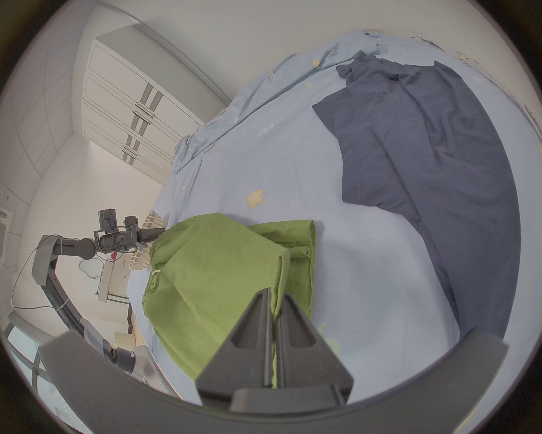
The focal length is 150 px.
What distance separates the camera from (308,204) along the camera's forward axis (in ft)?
0.614

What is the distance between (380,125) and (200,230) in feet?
1.093

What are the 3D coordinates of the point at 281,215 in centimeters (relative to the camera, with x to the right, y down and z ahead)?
(1.5, -0.2, 20.6)

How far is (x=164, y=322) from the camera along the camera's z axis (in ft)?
0.683

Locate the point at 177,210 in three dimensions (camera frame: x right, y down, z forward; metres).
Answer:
(-0.364, -0.024, 0.514)

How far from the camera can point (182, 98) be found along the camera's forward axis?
35.89 inches

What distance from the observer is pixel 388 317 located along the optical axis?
88 mm

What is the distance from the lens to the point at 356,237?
136mm

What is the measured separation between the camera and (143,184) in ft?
6.082

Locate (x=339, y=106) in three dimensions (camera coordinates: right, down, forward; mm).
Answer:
(135, -216, 228)

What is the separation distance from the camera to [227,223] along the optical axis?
0.216 meters

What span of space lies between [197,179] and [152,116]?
4.114ft

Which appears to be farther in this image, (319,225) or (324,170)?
(324,170)

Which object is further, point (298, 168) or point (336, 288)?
point (298, 168)

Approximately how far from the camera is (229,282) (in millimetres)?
160

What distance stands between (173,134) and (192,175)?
1.091 meters

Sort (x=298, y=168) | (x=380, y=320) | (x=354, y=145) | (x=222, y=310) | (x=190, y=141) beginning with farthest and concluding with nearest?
(x=190, y=141)
(x=298, y=168)
(x=354, y=145)
(x=222, y=310)
(x=380, y=320)

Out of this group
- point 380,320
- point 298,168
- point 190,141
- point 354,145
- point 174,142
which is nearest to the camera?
point 380,320

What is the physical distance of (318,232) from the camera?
16.3cm

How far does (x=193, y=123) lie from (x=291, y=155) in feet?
4.401

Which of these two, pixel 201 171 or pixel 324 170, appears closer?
pixel 324 170

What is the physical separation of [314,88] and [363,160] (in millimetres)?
350

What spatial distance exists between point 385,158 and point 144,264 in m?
0.742
